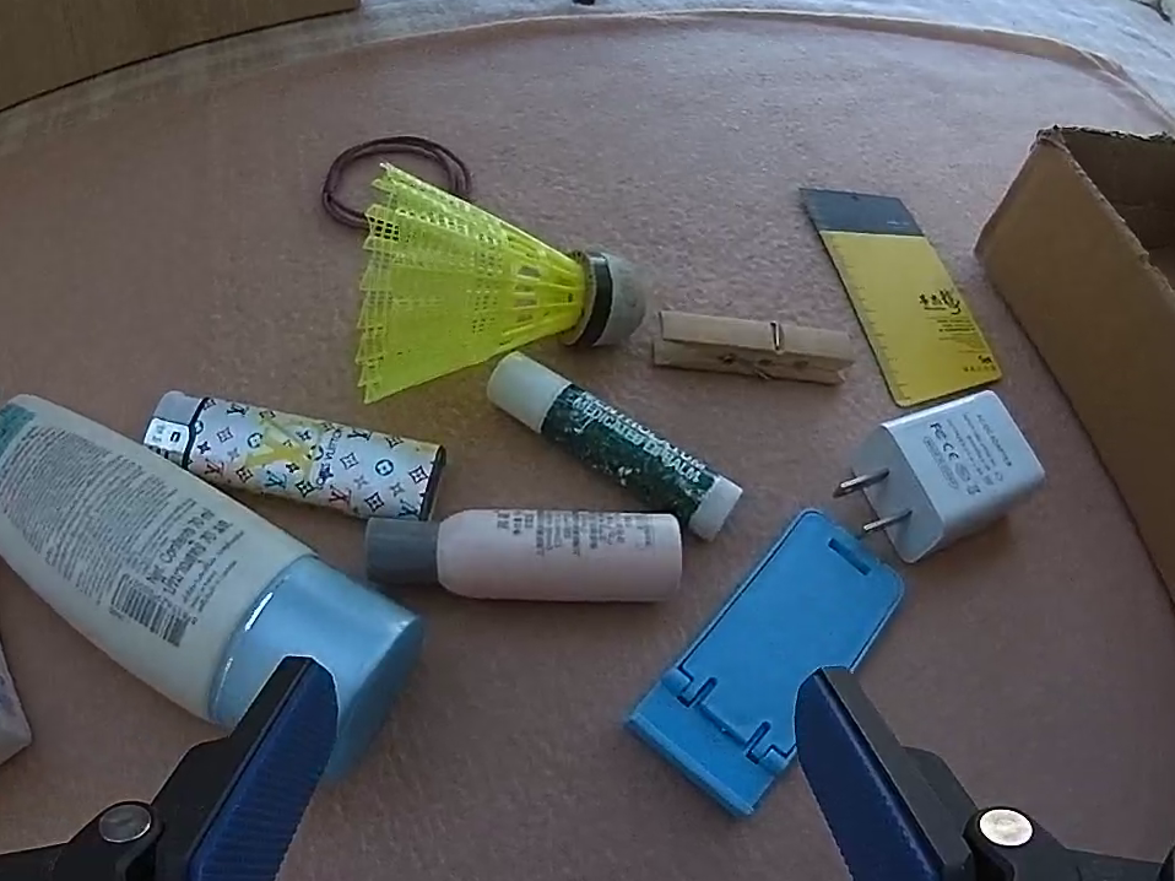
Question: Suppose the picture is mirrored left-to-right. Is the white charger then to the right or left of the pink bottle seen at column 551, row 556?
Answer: Left.

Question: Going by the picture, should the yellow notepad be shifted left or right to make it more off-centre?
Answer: Right.

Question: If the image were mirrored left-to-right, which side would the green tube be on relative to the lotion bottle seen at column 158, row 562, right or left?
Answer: Left.

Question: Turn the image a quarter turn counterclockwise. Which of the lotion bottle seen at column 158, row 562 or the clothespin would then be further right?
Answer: The lotion bottle.

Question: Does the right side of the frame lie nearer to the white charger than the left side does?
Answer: Yes.

